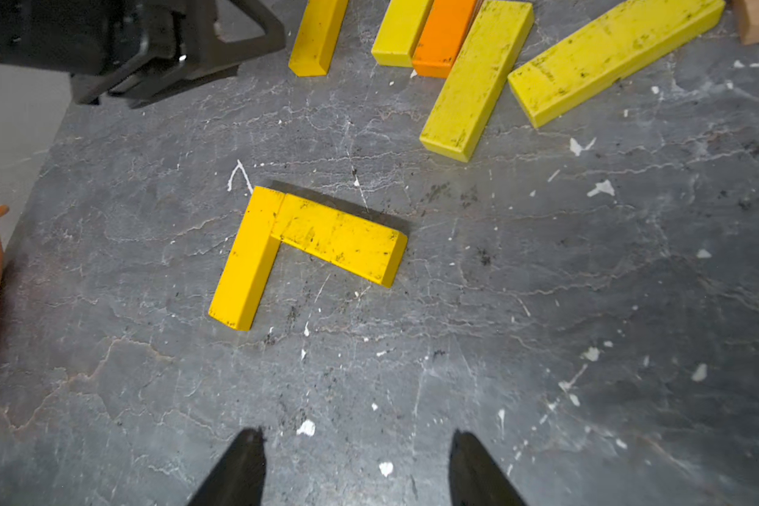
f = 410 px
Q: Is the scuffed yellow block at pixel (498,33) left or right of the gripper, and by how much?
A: 0.079 m right, approximately.
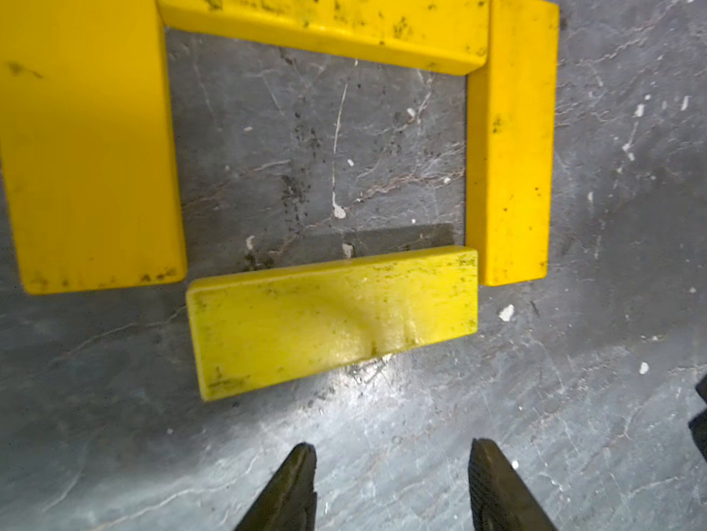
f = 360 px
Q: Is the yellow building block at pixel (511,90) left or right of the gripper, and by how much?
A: 0.039 m right, approximately.
